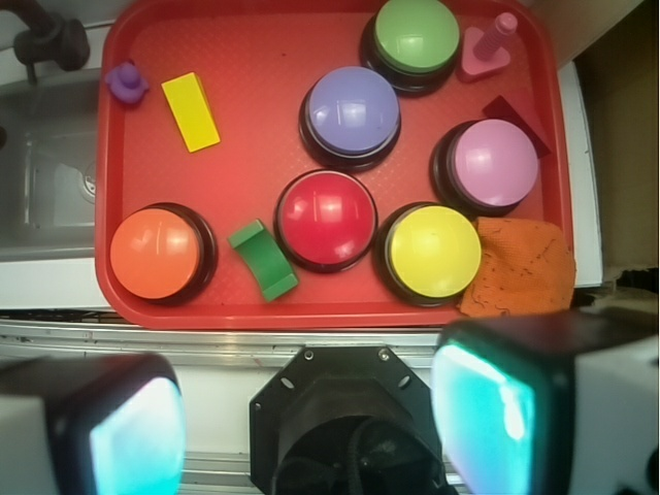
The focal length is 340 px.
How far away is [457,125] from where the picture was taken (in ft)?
0.979

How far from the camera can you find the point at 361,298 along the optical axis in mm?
290

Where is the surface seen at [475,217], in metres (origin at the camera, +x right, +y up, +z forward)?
(0.137, 0.030, 0.284)

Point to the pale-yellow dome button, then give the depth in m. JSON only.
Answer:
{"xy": [434, 252], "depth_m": 0.260}

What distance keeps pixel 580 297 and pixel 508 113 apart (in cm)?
18.0

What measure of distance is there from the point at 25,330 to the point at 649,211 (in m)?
0.566

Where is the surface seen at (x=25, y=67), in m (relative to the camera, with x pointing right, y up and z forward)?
(-0.288, 0.185, 0.303)

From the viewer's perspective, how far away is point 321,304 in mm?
289

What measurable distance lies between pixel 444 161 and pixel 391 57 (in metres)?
0.095

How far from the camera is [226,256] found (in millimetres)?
292

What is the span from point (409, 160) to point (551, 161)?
0.420 ft

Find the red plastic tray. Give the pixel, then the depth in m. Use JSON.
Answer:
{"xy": [258, 310], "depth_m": 0.286}

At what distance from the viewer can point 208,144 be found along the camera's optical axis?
29.3 cm

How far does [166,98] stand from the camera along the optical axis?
0.981 ft

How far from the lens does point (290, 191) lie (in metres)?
0.265

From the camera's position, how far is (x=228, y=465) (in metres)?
0.282
